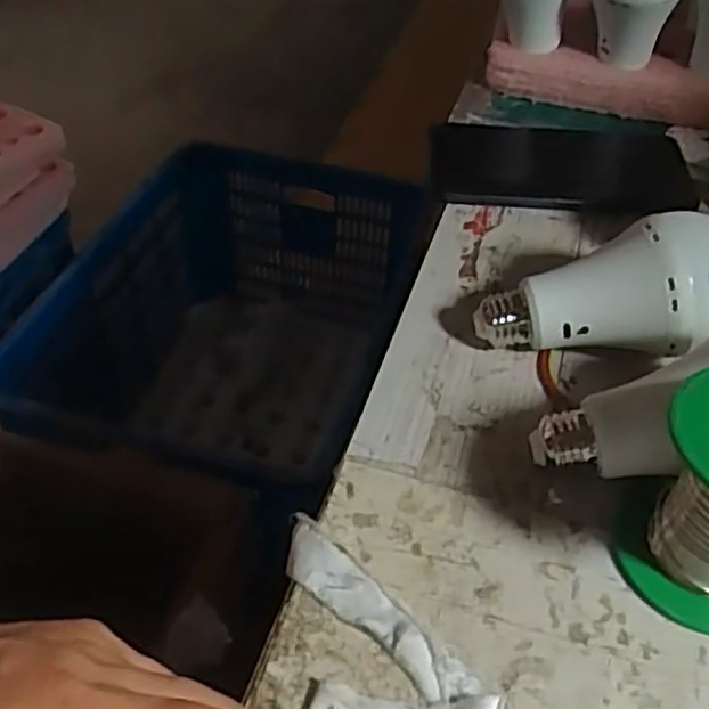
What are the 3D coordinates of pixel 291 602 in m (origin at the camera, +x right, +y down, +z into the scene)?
(-0.022, 0.088, 0.279)

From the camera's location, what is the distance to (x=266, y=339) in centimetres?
138.8

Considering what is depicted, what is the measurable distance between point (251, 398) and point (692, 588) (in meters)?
1.057

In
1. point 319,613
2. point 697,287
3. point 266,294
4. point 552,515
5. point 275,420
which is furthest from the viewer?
point 266,294

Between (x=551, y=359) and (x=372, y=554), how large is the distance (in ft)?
0.466

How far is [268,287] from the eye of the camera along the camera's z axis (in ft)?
4.785

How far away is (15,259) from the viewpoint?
1.054 m

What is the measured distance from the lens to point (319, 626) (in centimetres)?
27.3

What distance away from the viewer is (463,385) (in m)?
0.361

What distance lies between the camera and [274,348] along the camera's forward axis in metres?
1.372

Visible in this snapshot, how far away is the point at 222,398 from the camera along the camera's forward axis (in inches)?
51.54

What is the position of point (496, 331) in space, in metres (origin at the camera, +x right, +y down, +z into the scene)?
(0.068, -0.011, 0.375)

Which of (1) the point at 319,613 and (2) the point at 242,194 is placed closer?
(1) the point at 319,613

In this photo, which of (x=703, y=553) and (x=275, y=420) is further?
(x=275, y=420)

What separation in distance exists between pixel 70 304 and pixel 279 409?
0.368 metres

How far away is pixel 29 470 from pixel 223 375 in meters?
0.565

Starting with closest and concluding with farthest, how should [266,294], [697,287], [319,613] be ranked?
[319,613]
[697,287]
[266,294]

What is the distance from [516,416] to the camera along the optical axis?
35.0 cm

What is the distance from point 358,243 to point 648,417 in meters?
1.059

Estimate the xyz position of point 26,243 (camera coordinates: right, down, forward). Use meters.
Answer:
(-0.443, -0.150, 1.072)

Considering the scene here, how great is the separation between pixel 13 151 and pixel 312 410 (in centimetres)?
56.7

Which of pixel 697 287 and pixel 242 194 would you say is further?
pixel 242 194

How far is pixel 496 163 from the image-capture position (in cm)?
56.2
